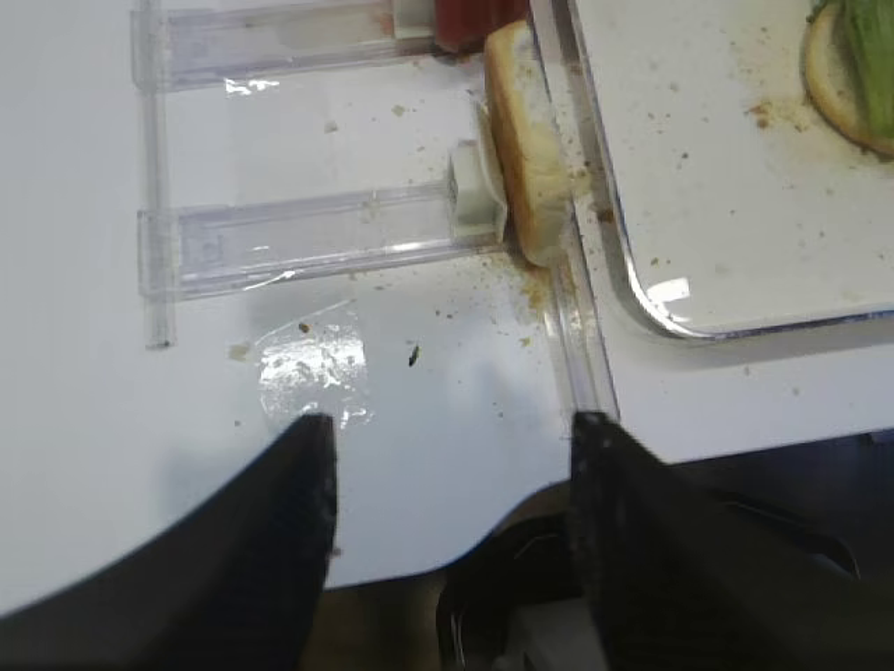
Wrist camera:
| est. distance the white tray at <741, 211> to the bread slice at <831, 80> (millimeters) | 73 |
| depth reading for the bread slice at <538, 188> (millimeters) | 223 |
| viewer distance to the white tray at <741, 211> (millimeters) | 305 |
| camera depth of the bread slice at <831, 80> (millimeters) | 309 |
